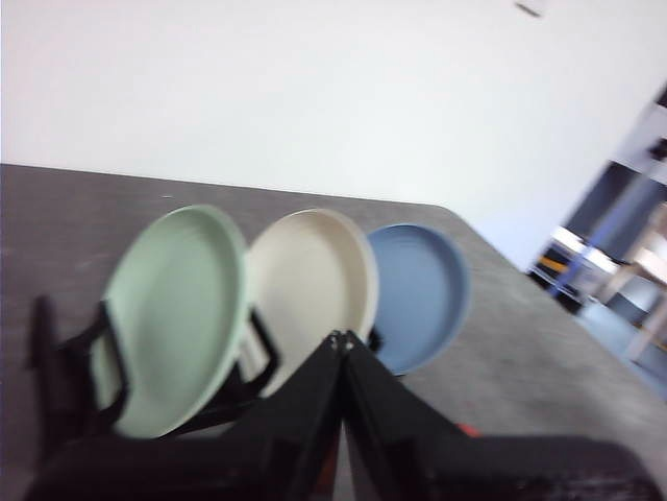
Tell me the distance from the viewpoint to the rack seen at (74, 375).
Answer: It's roughly 0.42 m from the lens.
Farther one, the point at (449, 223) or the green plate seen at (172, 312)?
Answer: The point at (449, 223).
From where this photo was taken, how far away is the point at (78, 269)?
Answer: The point at (78, 269) sits about 0.55 m away.
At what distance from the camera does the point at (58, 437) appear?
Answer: About 0.37 m.
